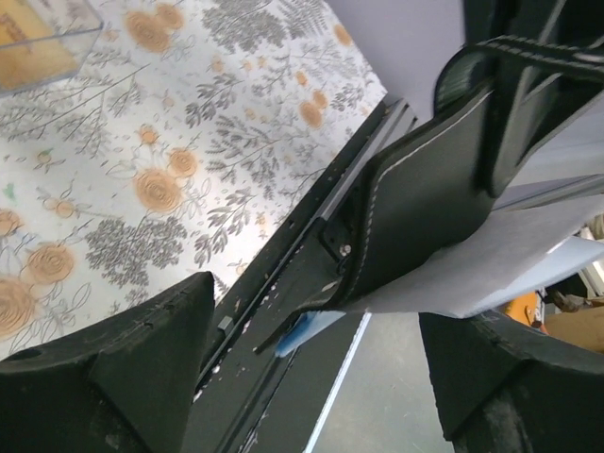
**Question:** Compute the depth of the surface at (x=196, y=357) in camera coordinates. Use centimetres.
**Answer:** 12.9 cm.

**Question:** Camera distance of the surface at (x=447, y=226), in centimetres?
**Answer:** 14.1 cm.

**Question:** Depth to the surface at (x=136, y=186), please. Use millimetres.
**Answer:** 353 mm.

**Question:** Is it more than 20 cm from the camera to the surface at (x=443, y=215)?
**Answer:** No.

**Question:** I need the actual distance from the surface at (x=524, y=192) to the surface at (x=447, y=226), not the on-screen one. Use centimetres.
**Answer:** 72.3 cm.

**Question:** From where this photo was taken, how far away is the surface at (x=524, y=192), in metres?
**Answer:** 0.757 m.

